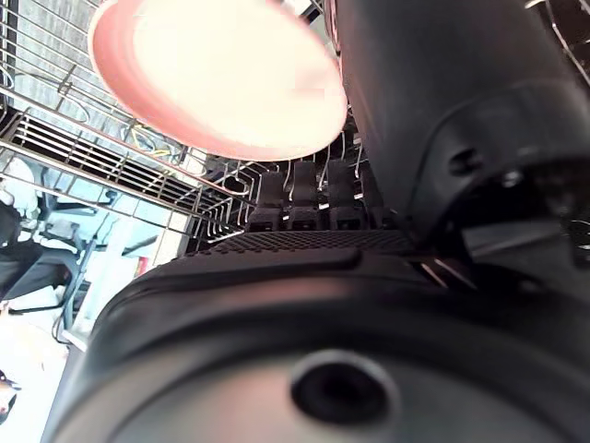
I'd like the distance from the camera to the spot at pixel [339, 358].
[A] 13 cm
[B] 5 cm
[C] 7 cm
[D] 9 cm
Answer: [B] 5 cm
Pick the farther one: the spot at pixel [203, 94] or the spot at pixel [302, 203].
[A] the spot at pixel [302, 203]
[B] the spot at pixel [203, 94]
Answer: [B] the spot at pixel [203, 94]
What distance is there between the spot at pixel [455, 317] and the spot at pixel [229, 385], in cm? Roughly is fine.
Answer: 4 cm
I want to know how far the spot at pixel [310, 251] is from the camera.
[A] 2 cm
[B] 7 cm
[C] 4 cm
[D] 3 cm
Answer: [B] 7 cm
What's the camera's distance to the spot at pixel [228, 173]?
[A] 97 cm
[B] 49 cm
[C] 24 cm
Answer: [B] 49 cm
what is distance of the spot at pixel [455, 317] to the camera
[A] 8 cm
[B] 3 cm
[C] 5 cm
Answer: [C] 5 cm
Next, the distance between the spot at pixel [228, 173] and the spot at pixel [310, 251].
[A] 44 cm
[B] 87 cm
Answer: [A] 44 cm
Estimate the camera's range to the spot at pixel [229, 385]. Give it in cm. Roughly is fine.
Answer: 4 cm
